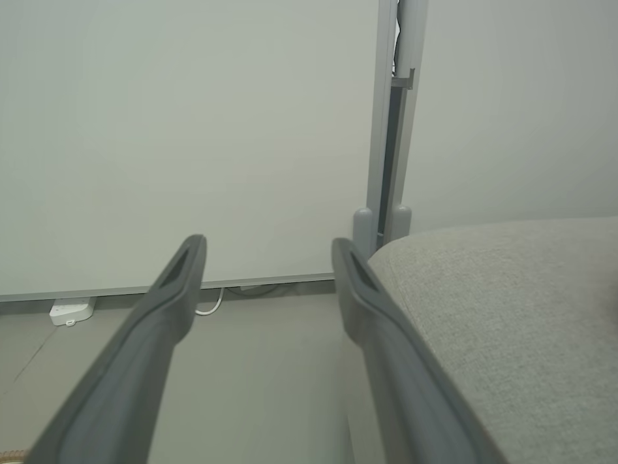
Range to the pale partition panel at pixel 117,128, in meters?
0.542 m
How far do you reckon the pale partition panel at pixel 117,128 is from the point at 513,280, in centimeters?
62.7 cm
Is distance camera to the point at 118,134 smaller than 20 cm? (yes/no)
No
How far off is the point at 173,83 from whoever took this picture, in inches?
20.5 in
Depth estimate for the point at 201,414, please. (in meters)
0.539 m
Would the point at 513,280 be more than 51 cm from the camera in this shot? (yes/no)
No
